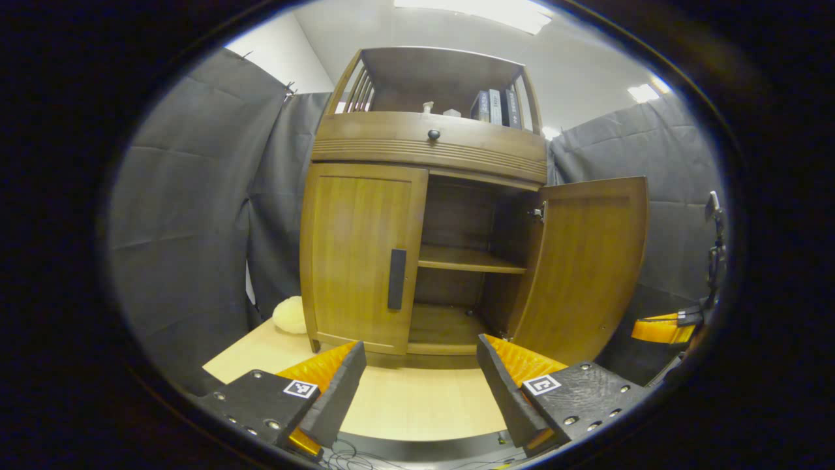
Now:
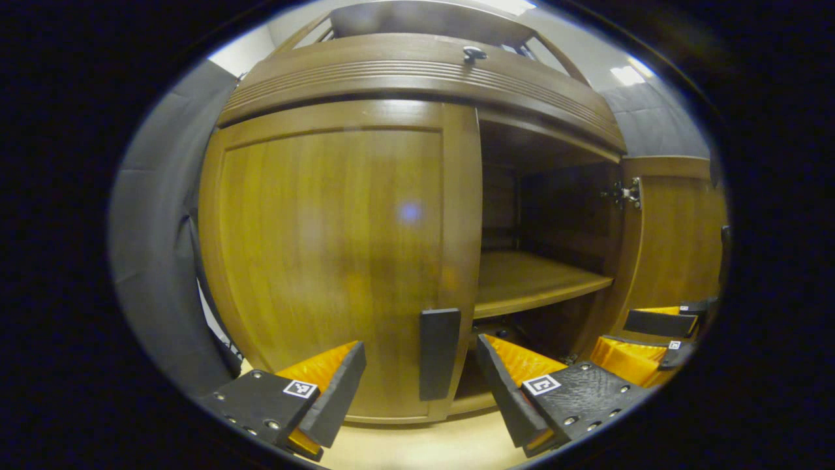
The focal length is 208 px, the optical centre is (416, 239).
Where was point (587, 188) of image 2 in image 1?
[522, 208]
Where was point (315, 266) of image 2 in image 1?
[355, 234]
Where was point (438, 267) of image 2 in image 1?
[403, 239]
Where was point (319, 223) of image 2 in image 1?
[360, 218]
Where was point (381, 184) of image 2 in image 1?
[384, 205]
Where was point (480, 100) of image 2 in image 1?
[431, 164]
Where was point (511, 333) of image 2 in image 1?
[475, 313]
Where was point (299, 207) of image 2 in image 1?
[352, 211]
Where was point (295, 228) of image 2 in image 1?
[350, 218]
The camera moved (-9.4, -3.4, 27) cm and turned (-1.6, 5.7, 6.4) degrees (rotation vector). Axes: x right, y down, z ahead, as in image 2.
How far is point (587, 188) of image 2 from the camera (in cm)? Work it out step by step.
Match in image 1: (522, 208)
Lens distortion: too large to triangulate
Estimated depth ≈ 29.1 cm
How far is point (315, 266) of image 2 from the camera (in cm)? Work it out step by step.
Match in image 1: (355, 234)
Lens distortion: too large to triangulate
Estimated depth ≈ 16.2 cm
